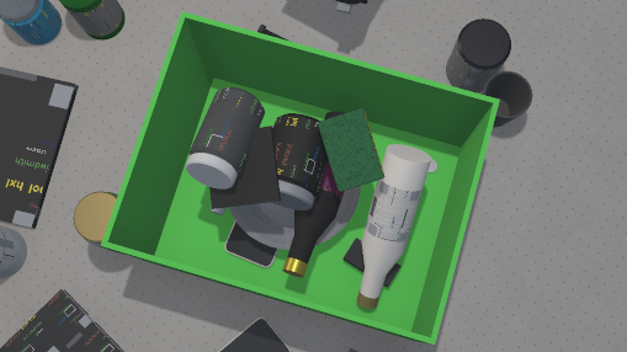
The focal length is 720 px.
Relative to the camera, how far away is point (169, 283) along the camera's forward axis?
104.6 centimetres

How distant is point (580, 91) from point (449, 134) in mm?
228

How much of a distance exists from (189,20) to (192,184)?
26.9 centimetres

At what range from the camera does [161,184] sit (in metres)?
0.99

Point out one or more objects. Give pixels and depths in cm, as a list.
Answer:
- bottle [391,217]: 93.5 cm
- cup [509,95]: 106.4 cm

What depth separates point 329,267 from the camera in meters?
1.04

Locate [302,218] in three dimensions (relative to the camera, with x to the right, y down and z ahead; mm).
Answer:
(-15, 57, 961)

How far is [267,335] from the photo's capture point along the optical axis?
1.02m

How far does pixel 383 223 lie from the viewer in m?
0.94

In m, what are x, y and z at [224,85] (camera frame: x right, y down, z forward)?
(-0.134, -0.137, 1.102)

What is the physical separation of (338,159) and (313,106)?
22.3cm

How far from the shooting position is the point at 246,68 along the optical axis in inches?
39.88

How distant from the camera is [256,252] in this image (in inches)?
40.98

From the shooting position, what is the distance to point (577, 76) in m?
1.09
